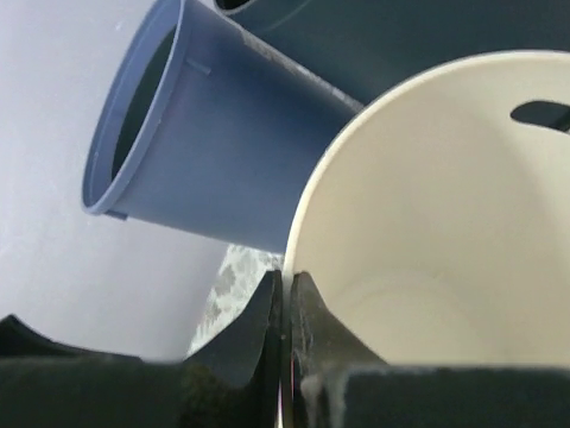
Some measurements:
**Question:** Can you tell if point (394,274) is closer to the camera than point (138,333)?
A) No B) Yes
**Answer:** B

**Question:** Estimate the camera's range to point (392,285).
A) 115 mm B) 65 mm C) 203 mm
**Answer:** C

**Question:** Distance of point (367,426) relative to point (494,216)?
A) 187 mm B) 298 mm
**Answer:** A

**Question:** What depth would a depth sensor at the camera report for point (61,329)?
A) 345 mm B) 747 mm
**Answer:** B

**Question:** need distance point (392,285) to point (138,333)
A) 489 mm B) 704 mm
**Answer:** B

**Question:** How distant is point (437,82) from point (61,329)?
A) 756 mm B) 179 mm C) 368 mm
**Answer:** A

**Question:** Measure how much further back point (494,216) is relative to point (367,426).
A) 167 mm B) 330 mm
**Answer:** A

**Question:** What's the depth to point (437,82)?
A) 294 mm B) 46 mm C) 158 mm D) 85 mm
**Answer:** C

